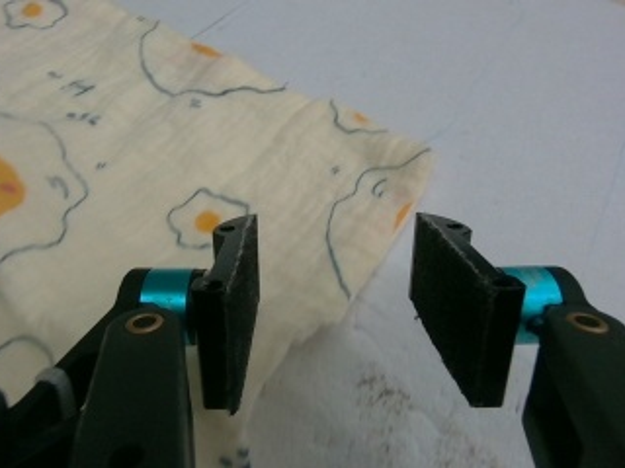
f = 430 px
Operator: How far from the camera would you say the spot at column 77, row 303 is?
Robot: 0.137 m.
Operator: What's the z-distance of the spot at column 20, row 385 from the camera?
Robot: 0.118 m.
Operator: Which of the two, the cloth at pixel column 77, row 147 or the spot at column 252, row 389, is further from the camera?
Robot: The cloth at pixel column 77, row 147.
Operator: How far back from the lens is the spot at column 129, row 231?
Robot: 0.154 m.
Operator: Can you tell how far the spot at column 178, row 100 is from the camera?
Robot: 0.192 m.
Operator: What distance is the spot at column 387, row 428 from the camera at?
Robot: 0.127 m.
